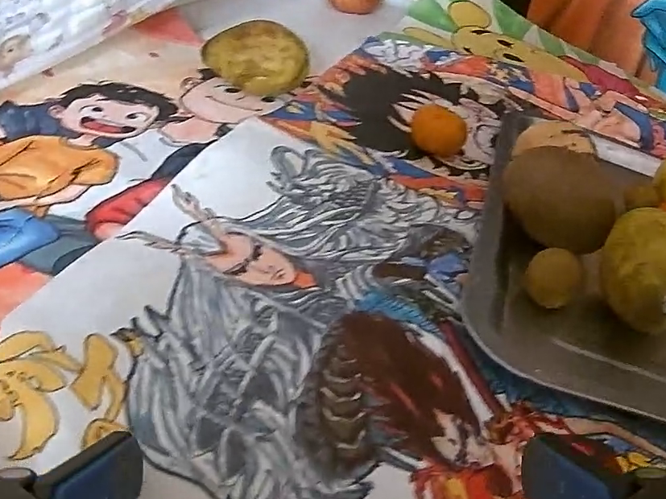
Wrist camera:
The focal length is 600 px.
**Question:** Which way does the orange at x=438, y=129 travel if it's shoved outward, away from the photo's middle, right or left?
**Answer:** right

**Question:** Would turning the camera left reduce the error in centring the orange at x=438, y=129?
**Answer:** no

